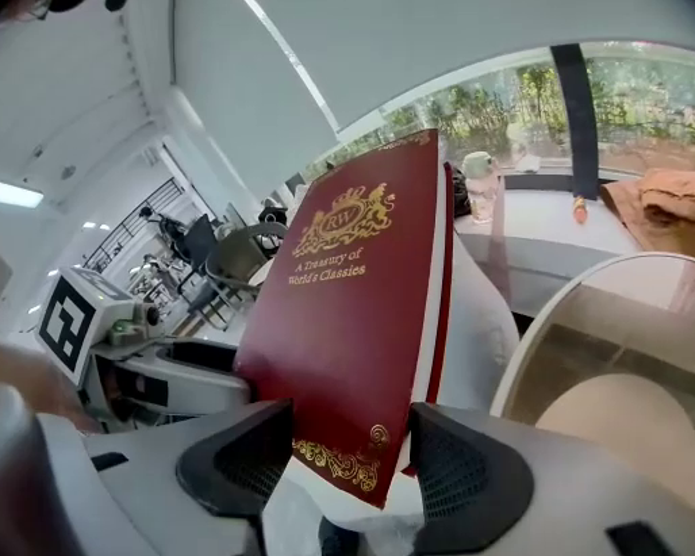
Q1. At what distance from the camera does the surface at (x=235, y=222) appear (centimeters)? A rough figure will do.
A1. 257 centimeters

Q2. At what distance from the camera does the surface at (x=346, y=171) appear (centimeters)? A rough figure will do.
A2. 16 centimeters

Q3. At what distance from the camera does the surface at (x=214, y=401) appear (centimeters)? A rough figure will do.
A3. 10 centimeters

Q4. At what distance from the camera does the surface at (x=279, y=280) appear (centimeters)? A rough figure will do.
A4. 14 centimeters

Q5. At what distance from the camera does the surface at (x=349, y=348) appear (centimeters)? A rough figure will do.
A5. 10 centimeters

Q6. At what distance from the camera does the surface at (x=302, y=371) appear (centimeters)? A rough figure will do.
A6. 10 centimeters

